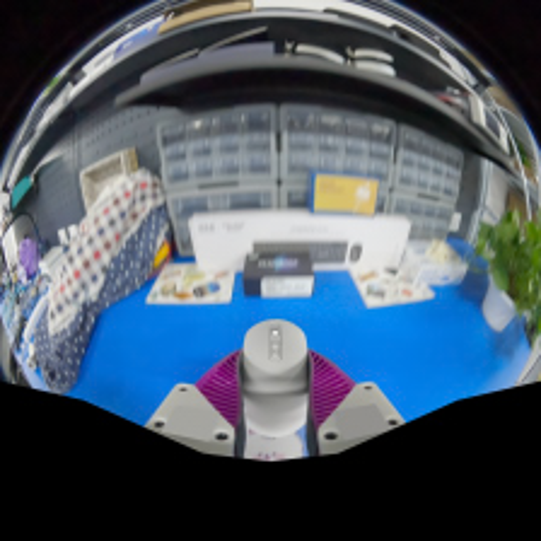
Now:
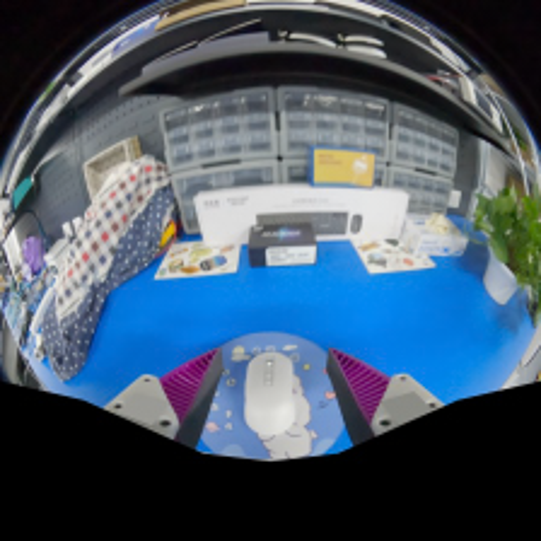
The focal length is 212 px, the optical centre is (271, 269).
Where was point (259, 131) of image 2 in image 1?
[259, 152]
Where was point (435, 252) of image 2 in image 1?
[435, 281]
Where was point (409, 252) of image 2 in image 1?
[408, 281]
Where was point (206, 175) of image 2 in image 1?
[202, 196]
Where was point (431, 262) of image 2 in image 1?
[430, 291]
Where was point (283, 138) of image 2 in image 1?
[284, 161]
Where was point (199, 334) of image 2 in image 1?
[190, 366]
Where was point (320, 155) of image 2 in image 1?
[321, 182]
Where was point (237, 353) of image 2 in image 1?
hidden
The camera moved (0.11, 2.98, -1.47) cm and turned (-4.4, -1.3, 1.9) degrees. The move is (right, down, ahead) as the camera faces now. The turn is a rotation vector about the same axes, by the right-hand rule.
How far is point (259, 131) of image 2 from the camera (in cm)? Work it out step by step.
In image 1: (259, 152)
Lens distortion: too large to triangulate
Estimated depth ≈ 40.9 cm
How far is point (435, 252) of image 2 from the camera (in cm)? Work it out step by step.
In image 1: (435, 281)
Lens distortion: too large to triangulate
Estimated depth ≈ 43.9 cm
